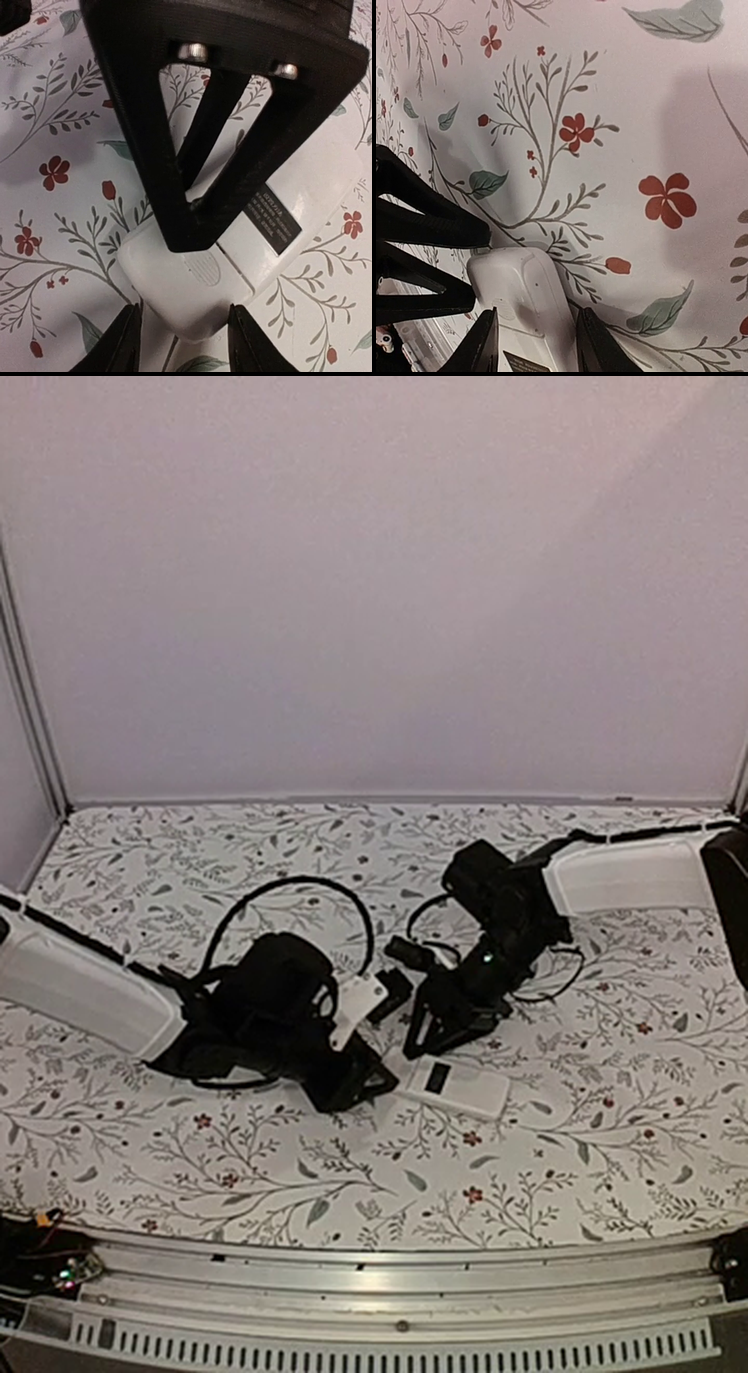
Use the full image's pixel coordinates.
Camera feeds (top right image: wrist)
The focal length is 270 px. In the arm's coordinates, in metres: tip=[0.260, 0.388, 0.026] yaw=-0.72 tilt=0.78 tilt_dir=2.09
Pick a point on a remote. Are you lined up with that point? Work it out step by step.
Remote: pixel (524, 294)
Where the gripper would land, going straight down: (536, 320)
Offset right in the picture ≈ -0.005 m
Offset up in the picture ≈ 0.012 m
Picture right, in the arm's axes = (cos(yaw), sin(yaw)) = (cos(-0.72), sin(-0.72)) = (0.752, -0.659)
Picture up, in the arm's axes = (-sin(yaw), cos(yaw)) = (0.659, 0.752)
Move = offset right × picture right + offset up × picture up = -0.005 × (0.752, -0.659) + 0.012 × (0.659, 0.752) = (0.004, 0.012) m
Target = tip + move = (0.260, 0.388) + (0.004, 0.012) = (0.264, 0.400) m
Distance to move = √(0.004² + 0.012²) = 0.013 m
Lined up (within 0.02 m)? 0.013 < 0.02, so yes
